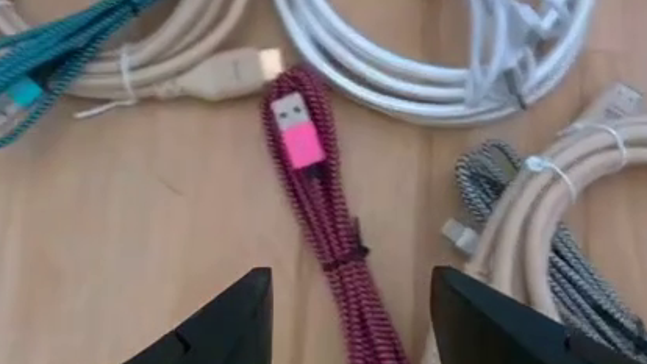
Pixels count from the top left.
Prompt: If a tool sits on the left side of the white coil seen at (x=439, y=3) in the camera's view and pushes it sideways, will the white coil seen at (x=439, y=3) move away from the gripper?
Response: yes

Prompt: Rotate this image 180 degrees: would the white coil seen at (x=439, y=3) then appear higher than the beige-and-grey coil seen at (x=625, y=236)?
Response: no

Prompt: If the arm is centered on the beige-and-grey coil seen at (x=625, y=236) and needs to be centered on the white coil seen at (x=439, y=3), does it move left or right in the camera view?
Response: left

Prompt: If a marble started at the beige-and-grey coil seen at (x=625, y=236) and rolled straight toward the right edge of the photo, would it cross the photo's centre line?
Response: no

